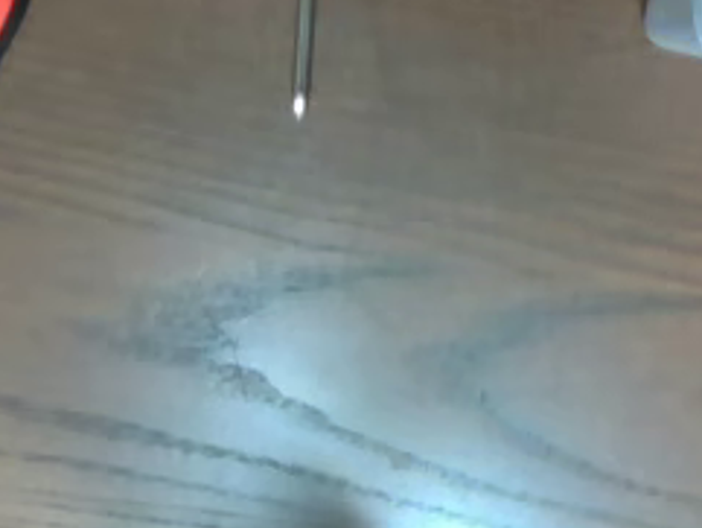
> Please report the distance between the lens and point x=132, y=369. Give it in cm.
Roughly 33.8 centimetres from the viewpoint.
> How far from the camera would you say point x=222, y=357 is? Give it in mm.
Looks like 336 millimetres.
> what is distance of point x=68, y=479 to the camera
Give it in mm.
That's 347 millimetres.
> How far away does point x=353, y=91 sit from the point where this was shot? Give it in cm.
It's about 31.6 centimetres away.
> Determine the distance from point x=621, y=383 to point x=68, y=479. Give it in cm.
19.8 centimetres
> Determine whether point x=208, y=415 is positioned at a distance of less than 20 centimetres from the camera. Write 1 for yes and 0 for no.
0
